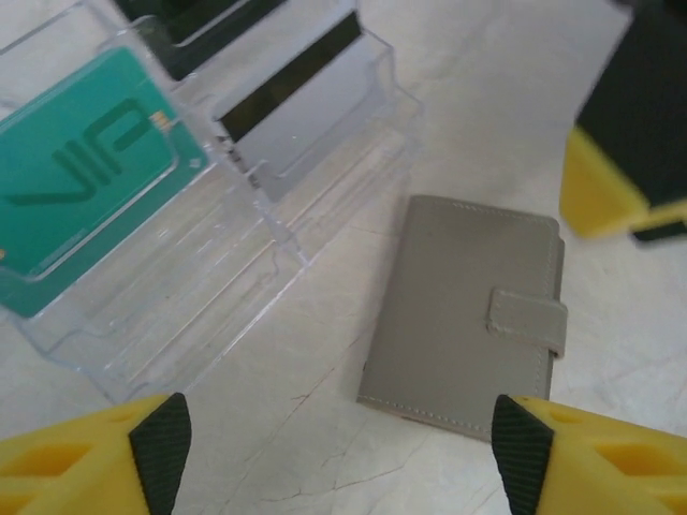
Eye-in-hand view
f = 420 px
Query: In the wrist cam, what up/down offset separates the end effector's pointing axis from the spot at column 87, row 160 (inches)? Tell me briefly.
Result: Estimate: 1.5 inches up.
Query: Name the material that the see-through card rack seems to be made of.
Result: Clear plastic
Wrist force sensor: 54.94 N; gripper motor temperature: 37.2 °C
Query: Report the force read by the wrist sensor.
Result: The wrist force sensor reads 54.94 N.
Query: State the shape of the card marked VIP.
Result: Rectangle with rounded corners
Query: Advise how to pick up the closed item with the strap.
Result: Grip it gently by its edges
